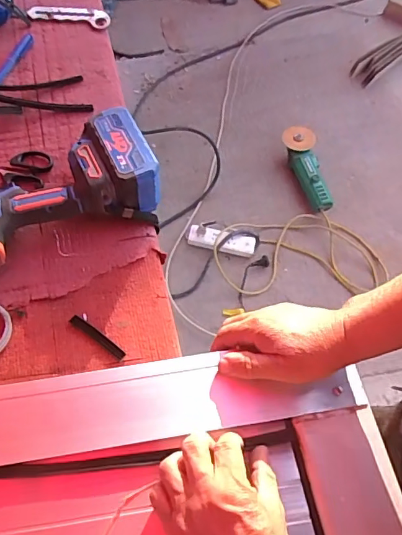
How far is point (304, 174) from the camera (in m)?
1.387
